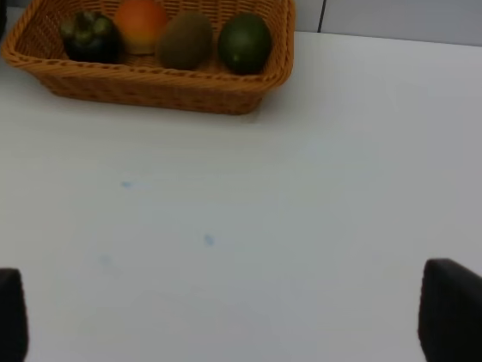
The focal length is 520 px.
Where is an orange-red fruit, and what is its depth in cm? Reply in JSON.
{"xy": [141, 18], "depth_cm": 60.5}
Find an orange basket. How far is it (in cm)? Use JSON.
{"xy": [139, 82], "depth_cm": 52.1}
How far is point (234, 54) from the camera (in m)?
0.584
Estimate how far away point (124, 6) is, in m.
0.615
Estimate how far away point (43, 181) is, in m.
0.504
